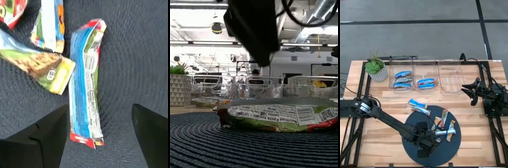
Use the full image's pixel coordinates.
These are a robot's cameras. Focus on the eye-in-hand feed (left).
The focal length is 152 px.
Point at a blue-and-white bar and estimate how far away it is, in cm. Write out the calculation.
Position in the image: (84, 84)
Edges: (85, 143), (88, 22)
Size in the image = √((88 − 85)² + (143 − 22)²) = 121 px
Actual size ≈ 12.8 cm
Depth = focal length × actual size / size in the image = 152 × 12.8 / 121 = 16.1 cm
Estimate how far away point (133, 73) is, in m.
0.177
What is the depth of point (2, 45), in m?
0.147
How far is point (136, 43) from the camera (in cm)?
17.6
